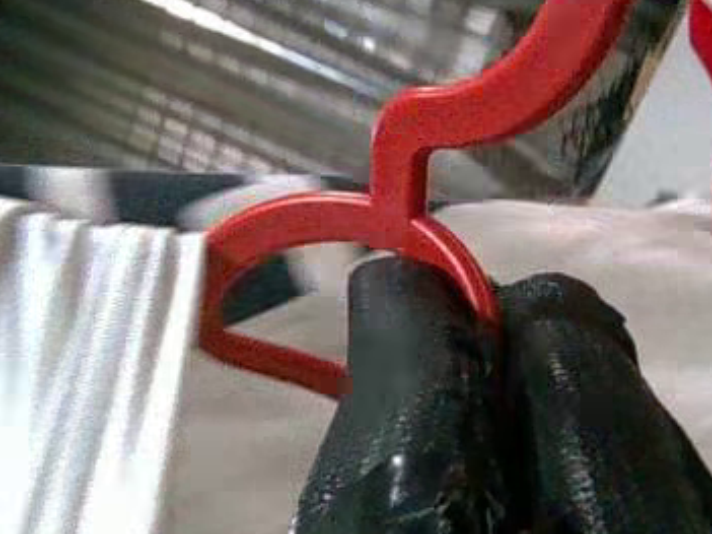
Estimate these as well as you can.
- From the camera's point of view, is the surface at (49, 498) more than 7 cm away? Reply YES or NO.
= YES.
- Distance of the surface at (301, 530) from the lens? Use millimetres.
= 64
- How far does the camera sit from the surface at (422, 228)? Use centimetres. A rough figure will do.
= 10
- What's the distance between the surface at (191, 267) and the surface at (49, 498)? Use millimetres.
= 35
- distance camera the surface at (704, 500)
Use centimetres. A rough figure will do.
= 6
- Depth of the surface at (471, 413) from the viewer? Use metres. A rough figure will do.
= 0.07
